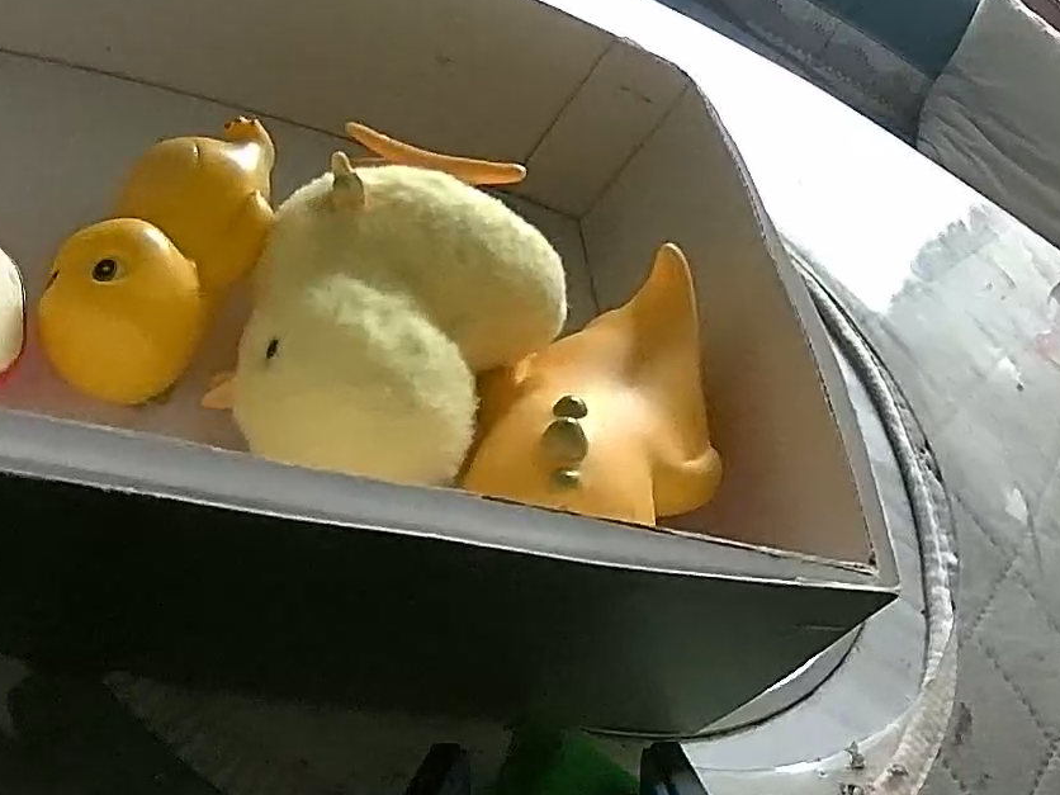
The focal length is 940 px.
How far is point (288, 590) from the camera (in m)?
0.133
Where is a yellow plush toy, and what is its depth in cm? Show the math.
Pixel: (397, 280)
Opposite edges: (258, 266), (511, 363)
Size in the image = √((511 − 258)² + (363 − 266)²) = 271 px
Physical size ≈ 5.6 cm
Distance from the camera = focal length × physical size ÷ size in the image = 940 × 5.6 ÷ 271 = 19.4 cm
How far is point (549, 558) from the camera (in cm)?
13.5
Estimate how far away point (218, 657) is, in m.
0.153
